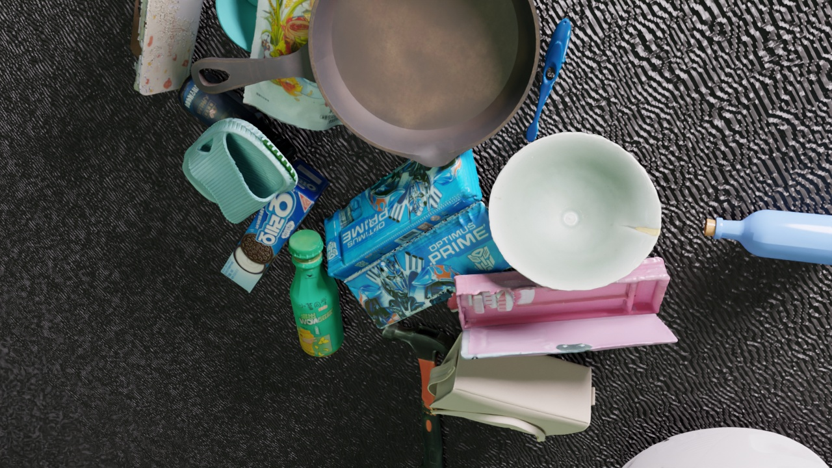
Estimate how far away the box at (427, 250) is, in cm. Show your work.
Opposite edges: (329, 275), (481, 201)
Physical size ≈ 20.5 cm
Apparent size = √((481 − 329)² + (275 − 201)²) = 169 px
Focal length ≈ 600 px
Depth = focal length × physical size ÷ apparent size = 600 × 20.5 ÷ 169 = 72.8 cm
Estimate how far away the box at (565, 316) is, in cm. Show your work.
Opposite edges: (458, 314), (664, 296)
Physical size ≈ 23.1 cm
Apparent size = √((664 − 458)² + (314 − 296)²) = 207 px
Depth = focal length × physical size ÷ apparent size = 600 × 23.1 ÷ 207 = 67.0 cm
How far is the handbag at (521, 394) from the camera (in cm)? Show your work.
Opposite edges: (431, 370), (591, 411)
Physical size ≈ 22.2 cm
Apparent size = √((591 − 431)² + (411 − 370)²) = 165 px
Depth = focal length × physical size ÷ apparent size = 600 × 22.2 ÷ 165 = 80.7 cm
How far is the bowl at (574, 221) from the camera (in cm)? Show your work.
Opposite edges: (487, 209), (661, 209)
Physical size ≈ 19.0 cm
Apparent size = 661 − 487 = 174 px
Depth = focal length × physical size ÷ apparent size = 600 × 19.0 ÷ 174 = 65.5 cm
